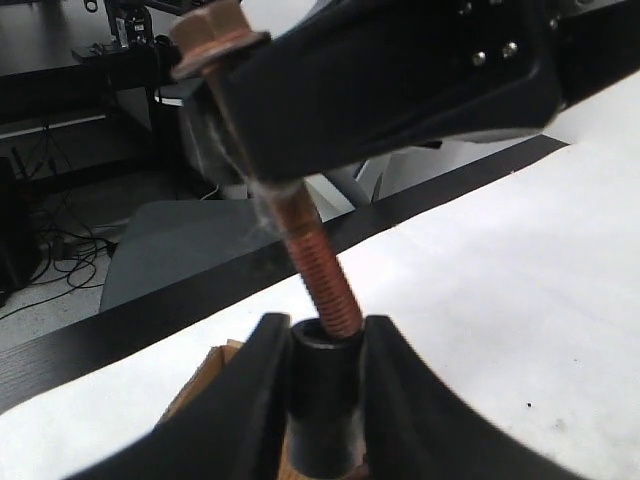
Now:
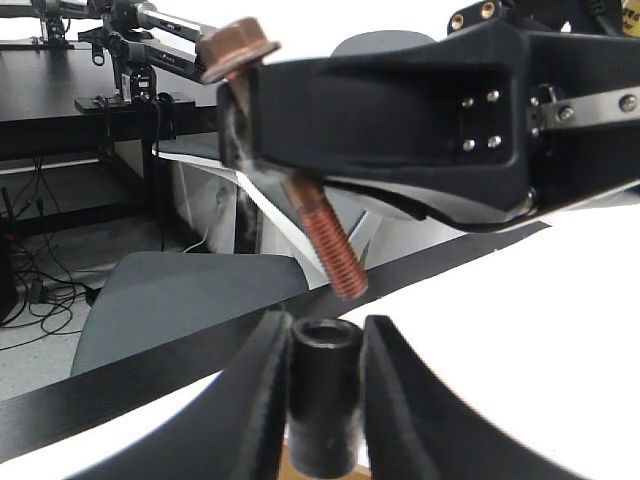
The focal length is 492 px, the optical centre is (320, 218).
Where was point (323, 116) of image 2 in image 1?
moved
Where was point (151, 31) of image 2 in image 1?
out of view
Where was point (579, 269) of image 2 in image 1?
[601, 185]
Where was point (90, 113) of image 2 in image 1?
[88, 62]
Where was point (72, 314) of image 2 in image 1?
[96, 268]
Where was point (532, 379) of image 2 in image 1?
[553, 294]
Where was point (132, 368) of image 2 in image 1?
[150, 305]
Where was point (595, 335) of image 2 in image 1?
[618, 249]
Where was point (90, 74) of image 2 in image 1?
[84, 22]
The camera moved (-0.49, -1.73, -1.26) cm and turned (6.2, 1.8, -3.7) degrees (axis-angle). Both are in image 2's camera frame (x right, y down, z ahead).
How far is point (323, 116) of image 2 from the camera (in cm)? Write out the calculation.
Match in image 1: it moved, so can't triangulate
Depth by eye ≈ 11.2 cm
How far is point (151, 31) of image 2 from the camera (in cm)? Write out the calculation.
Match in image 1: out of view, so can't triangulate
Depth by eye ≈ 106.9 cm
